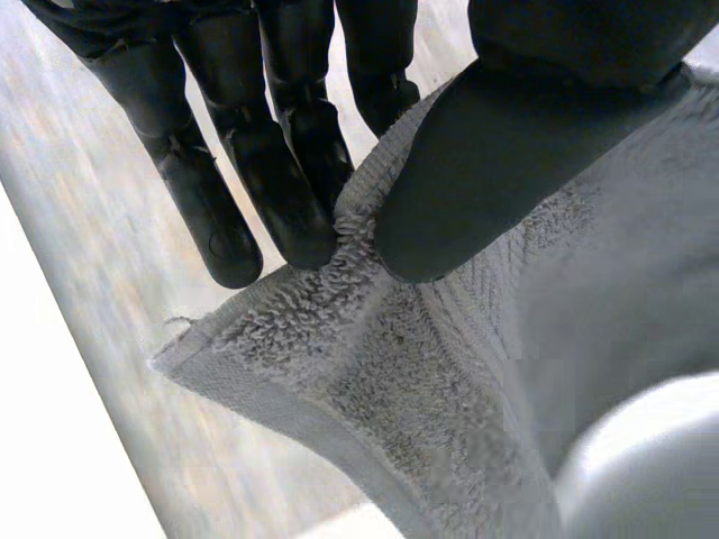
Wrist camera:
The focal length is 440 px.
Looking through the camera, the spot at pixel (87, 85) is about 558mm away.
Between the spot at pixel (16, 158) and the spot at pixel (87, 85), the distance is 128mm.
The distance of the spot at pixel (6, 193) from the spot at pixel (111, 428) is about 321mm.
The distance between the lens and the spot at pixel (16, 158) is 551mm.
Checking the spot at pixel (6, 193) against the spot at pixel (43, 504), the one with less depth is the spot at pixel (43, 504).
